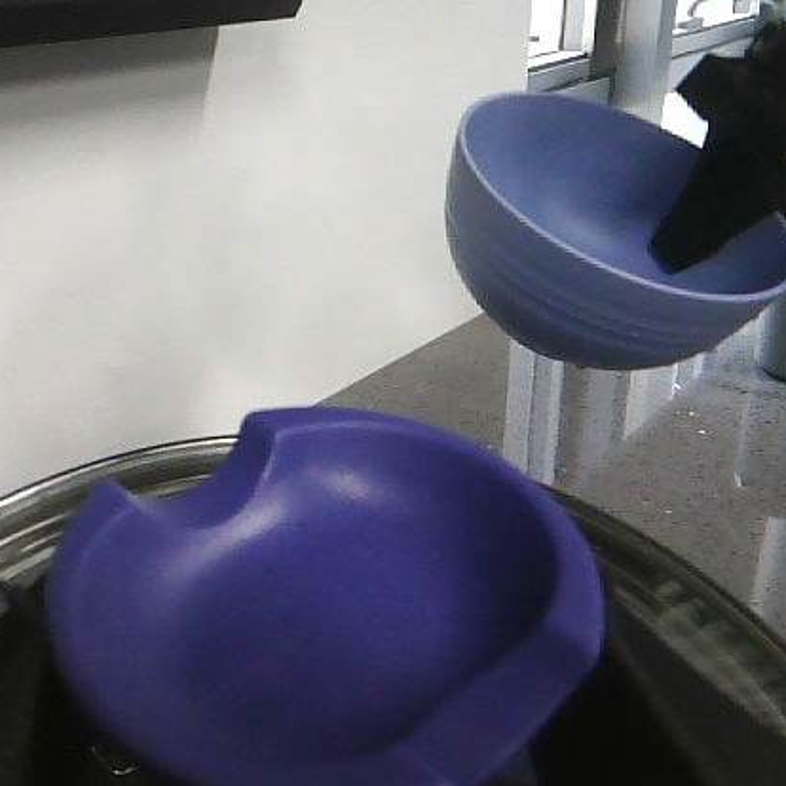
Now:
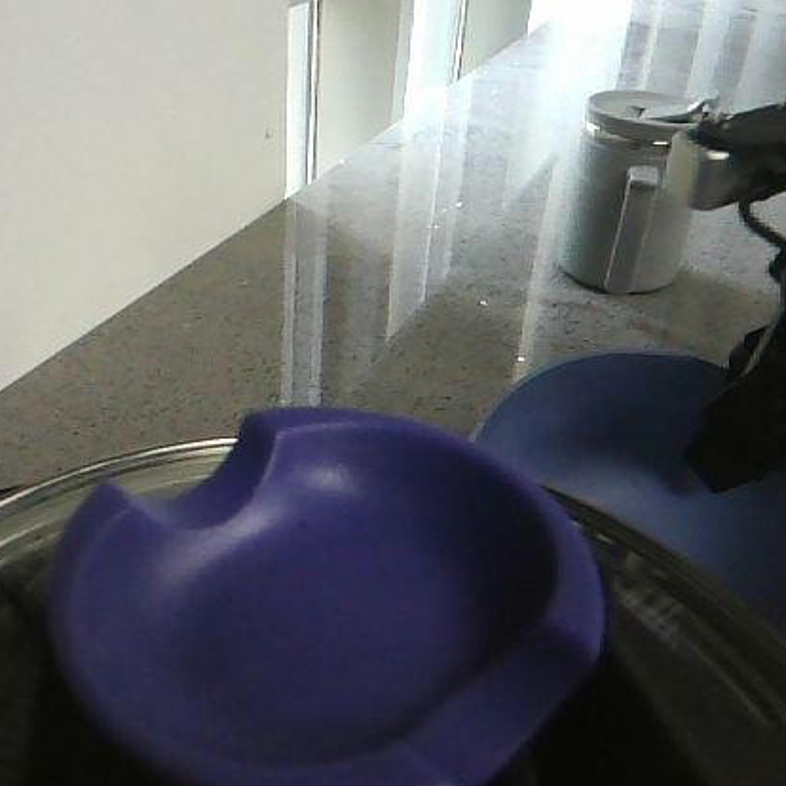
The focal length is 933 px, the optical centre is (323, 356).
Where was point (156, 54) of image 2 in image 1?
[413, 181]
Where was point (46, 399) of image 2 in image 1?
hidden
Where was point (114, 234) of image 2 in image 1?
[371, 313]
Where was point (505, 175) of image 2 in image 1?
hidden
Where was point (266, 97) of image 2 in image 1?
hidden
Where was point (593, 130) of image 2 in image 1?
hidden
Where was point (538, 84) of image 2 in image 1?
hidden
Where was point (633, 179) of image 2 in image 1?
out of view
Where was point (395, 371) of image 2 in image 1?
[588, 432]
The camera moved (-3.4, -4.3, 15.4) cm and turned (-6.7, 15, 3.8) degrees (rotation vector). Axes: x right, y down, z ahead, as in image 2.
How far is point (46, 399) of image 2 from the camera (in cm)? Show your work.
Same point in image 1: hidden, so can't triangulate
Depth ≈ 52.1 cm
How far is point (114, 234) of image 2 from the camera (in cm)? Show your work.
Same point in image 1: (371, 313)
Lens distortion: small
With the camera's turn undone = (371, 313) rotated by (6.7, -15, -3.8) degrees = (116, 205)
Disparity in y = 205 - 234 = -29 px
Pixels from centre = 205 - 356 = -151 px
Depth = (focal length · move down - pixels from centre · move ahead) / disparity = (933 · (-4.3) - (-151) · 15.4) / (-29) = (-4011.9 - (-2325.4)) / (-29) = -1686.5 / (-29) = 58.2 cm
